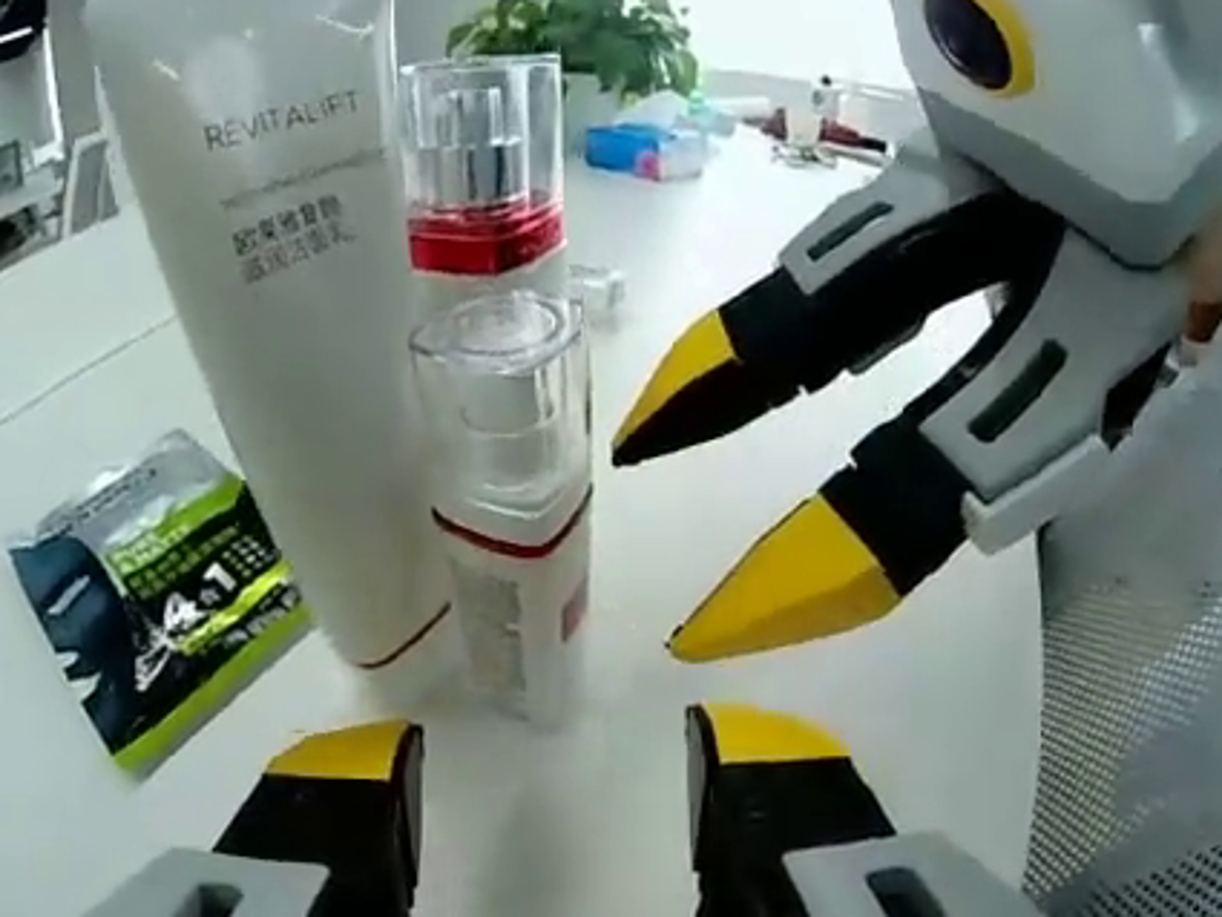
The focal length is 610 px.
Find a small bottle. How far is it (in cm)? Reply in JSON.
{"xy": [498, 363], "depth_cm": 10.1}
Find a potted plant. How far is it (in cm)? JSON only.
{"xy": [613, 33], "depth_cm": 75.4}
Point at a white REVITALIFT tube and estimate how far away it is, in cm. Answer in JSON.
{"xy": [242, 76], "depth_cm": 7.3}
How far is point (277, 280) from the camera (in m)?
0.09
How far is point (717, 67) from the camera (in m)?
2.00
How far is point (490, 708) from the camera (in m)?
0.17
